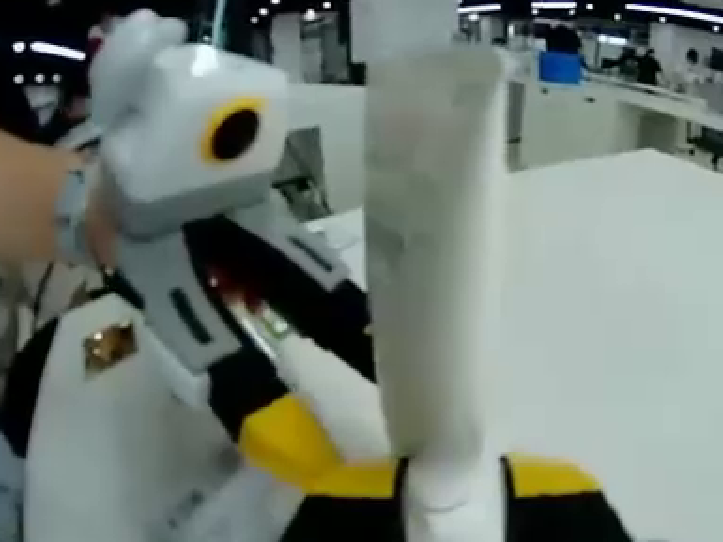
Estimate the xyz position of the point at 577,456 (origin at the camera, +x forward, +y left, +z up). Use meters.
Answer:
(0.175, -0.114, -0.104)

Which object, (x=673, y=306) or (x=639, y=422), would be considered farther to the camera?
(x=673, y=306)

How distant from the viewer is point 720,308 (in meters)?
0.245

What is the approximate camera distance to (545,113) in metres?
2.405

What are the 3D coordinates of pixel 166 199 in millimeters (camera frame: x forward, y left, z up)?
(130, 73, 26)

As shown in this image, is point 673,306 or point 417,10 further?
point 417,10

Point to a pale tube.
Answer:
(430,212)

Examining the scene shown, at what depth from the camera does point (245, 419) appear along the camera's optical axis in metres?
0.117

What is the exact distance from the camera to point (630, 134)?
2.030 meters

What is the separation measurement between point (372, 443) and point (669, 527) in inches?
6.80

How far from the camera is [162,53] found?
0.398 feet

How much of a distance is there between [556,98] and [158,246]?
279.4 cm

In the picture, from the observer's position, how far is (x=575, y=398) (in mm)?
209

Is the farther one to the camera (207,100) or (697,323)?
(697,323)

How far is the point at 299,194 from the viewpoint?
205.6 cm

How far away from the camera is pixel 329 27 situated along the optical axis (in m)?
4.280

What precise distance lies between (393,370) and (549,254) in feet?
1.058

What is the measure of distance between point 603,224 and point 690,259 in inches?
4.64
